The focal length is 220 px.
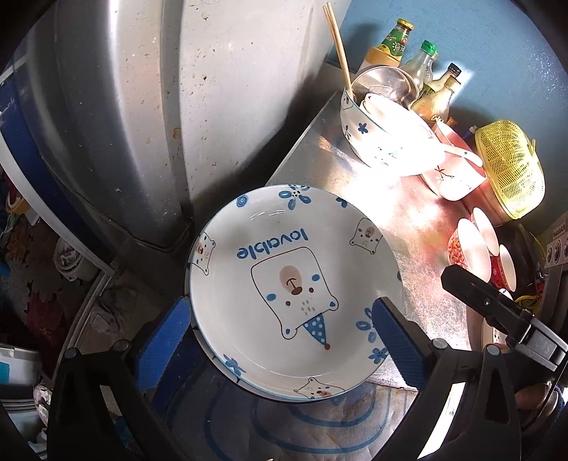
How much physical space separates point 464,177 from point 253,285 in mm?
392

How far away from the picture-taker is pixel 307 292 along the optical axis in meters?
0.185

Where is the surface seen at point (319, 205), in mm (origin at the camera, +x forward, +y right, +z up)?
(209, 35, 30)

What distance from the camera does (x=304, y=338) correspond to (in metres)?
0.165

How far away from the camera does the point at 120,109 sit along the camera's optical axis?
0.076 meters

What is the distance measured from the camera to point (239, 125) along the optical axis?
0.220 metres

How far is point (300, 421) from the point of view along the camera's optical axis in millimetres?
147

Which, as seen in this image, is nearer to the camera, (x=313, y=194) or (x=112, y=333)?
(x=313, y=194)

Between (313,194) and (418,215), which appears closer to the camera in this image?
(313,194)

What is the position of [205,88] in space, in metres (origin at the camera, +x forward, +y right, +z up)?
(0.128, -0.058, 0.110)

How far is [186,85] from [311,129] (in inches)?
10.43

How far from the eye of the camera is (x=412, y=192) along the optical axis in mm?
333

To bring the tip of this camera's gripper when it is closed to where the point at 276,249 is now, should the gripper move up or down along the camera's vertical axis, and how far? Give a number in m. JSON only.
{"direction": "up", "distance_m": 0.023}

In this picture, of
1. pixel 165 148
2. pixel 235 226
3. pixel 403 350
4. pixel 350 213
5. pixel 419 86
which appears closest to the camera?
pixel 403 350

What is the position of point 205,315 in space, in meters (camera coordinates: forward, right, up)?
(0.135, -0.053, -0.054)

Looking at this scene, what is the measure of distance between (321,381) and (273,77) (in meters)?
0.320

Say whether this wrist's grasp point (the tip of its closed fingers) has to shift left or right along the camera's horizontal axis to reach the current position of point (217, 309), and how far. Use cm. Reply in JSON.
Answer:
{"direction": "left", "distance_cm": 4.9}

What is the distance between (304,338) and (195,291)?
0.309ft

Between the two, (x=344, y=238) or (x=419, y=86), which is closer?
(x=344, y=238)

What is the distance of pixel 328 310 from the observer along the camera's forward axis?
181mm

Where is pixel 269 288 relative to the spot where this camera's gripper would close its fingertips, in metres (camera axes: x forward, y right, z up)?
(0.048, -0.011, -0.009)

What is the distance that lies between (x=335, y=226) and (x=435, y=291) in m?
0.189

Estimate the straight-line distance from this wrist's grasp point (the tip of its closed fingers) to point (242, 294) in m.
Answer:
0.052

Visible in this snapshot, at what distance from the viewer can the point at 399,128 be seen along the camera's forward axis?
0.778ft

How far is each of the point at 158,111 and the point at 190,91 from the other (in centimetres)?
3.0

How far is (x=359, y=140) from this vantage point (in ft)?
0.891

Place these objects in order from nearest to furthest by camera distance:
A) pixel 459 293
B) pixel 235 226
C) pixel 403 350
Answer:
pixel 403 350, pixel 459 293, pixel 235 226
